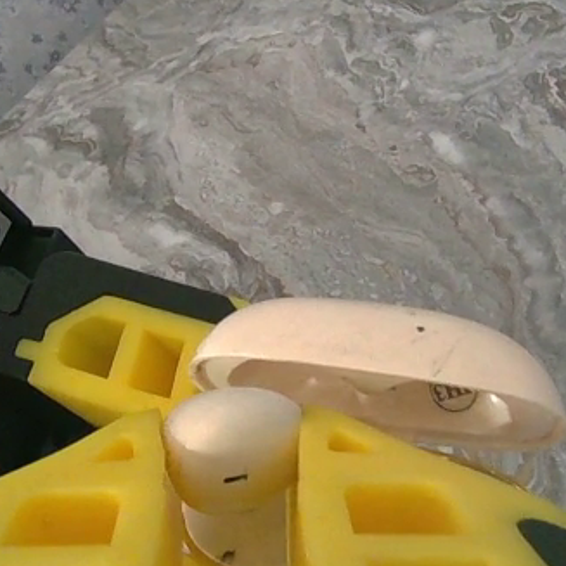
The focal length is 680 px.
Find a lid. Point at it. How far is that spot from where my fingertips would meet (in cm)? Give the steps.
Where the fingertips would meet: pixel (233, 450), depth ≈ 9.3 cm
Lid: pixel (428, 376), depth ≈ 8.8 cm
Ahead = object depth - fingertip depth = 8.8 - 9.3 = -0.5 cm
Right of the fingertips ≈ 2.5 cm
Down from the fingertips ≈ -1.2 cm
Total distance = √(ahead² + right² + down²) = √((-0.5)² + 2.5² + (-1.2)²) = 2.8 cm
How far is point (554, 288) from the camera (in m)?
0.34
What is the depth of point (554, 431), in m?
0.09
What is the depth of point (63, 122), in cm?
63.0
